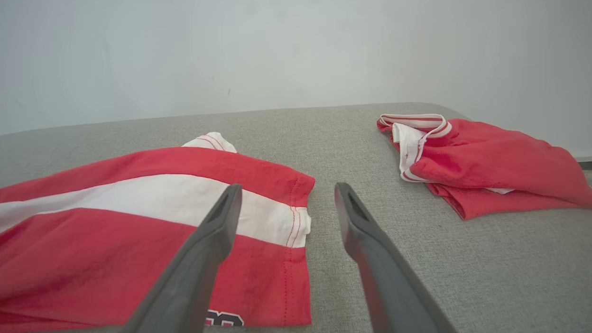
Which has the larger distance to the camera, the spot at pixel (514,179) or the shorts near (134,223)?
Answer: The spot at pixel (514,179)
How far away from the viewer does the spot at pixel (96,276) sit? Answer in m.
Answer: 0.146 m
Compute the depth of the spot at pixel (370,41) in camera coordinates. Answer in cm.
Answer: 58.3 cm
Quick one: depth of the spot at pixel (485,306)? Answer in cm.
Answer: 15.5 cm
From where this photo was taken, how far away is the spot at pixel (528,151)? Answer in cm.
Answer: 24.6 cm
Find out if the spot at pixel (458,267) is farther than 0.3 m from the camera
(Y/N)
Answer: N
